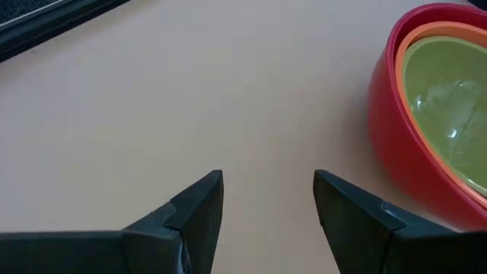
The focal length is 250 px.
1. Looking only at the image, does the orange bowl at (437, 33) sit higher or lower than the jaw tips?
higher
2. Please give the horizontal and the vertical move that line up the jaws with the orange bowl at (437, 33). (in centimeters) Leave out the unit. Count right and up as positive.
(+21.4, +7.5)
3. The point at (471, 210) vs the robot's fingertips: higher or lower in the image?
lower
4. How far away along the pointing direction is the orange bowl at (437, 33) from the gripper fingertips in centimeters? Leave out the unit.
21.5
